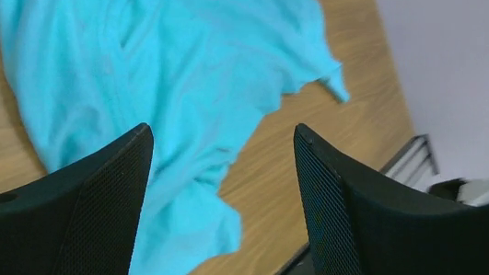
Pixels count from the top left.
From the fingertips, the distance to the turquoise cloth at (128, 28) comes to 0.215 meters.
